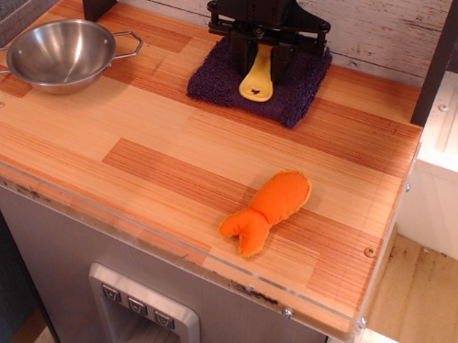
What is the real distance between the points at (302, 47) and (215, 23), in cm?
7.7
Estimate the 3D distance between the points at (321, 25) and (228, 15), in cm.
7.6
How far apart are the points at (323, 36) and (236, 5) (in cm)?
7.6
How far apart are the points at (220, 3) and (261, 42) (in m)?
0.047
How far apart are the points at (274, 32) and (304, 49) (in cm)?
2.9
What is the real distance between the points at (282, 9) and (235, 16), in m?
0.042
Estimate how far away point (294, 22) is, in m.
0.446
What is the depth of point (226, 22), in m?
0.477
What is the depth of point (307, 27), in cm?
44.1
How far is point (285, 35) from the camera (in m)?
0.463
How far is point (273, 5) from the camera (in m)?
0.429
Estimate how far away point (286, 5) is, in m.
0.446
